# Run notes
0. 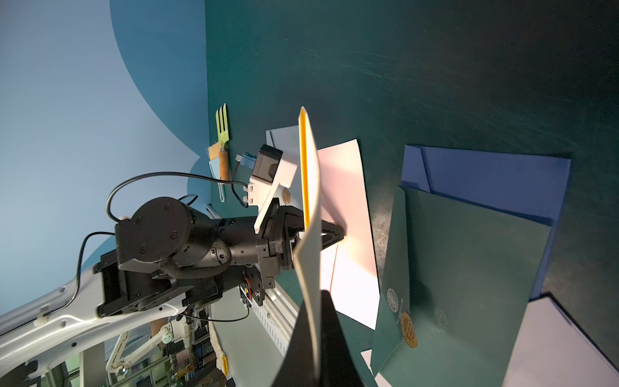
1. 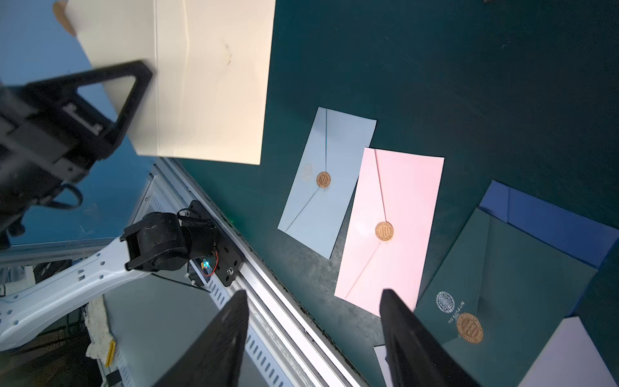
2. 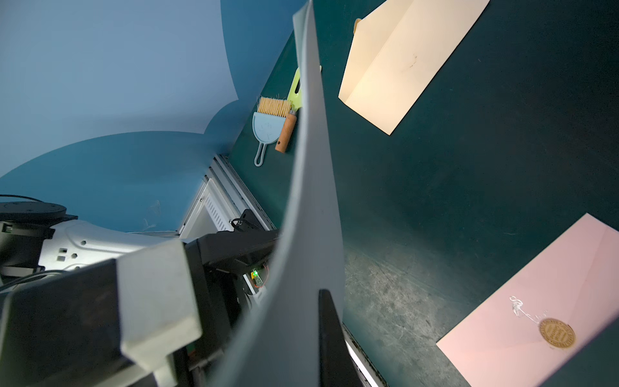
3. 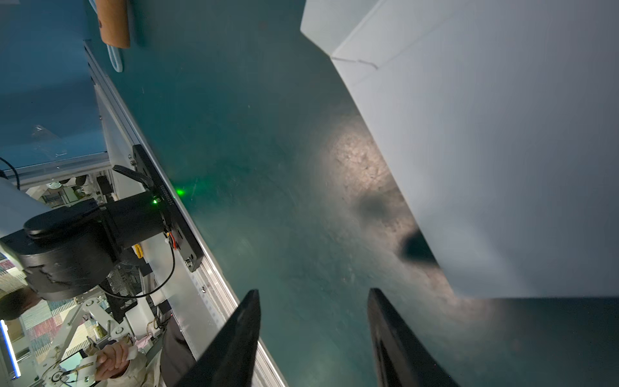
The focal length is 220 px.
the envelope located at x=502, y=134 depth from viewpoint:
69 millimetres
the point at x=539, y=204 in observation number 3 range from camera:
68 millimetres
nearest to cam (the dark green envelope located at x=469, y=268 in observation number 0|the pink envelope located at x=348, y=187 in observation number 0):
The dark green envelope
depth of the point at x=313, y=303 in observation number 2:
72 millimetres
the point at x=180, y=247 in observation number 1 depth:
359 millimetres
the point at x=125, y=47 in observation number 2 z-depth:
408 millimetres
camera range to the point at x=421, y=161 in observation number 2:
329 millimetres
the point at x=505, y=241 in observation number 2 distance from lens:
264 millimetres
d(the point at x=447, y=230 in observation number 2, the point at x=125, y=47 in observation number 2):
625 millimetres
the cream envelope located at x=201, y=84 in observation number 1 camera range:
205 millimetres
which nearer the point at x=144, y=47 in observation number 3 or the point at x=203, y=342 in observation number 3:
The point at x=144, y=47 in observation number 3
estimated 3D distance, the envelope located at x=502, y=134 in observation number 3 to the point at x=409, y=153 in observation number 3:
29 millimetres
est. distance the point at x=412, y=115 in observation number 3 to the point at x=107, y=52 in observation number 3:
452 millimetres
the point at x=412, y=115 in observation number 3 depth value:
84 millimetres
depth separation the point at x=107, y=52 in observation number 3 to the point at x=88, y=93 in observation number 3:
125 millimetres
